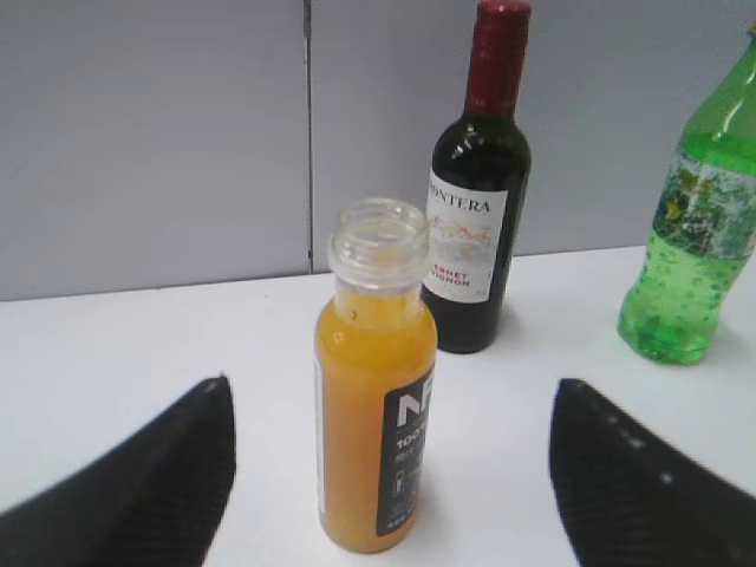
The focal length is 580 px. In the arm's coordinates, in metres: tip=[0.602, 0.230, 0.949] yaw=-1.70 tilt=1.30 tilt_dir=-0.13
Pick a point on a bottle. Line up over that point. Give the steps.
Bottle: pixel (372, 402)
Going straight down, the gripper lands: below the image
Gap right in the image ≈ -0.005 m
Gap up in the image ≈ 0.066 m
Image right, in the arm's axes = (cos(yaw), sin(yaw)) = (cos(-1.70), sin(-1.70)) = (-0.129, -0.992)
Image up, in the arm's axes = (-sin(yaw), cos(yaw)) = (0.992, -0.129)
Move = gap right × image right + gap up × image up = -0.005 × (-0.129, -0.992) + 0.066 × (0.992, -0.129) = (0.066, -0.004) m
Goal = tip + move = (0.602, 0.230) + (0.066, -0.004) = (0.668, 0.226) m
Length of the move = √(0.066² + (-0.004)²) = 0.066 m
Lined up already (within 0.02 m)? 0.066 ≥ 0.02, so no
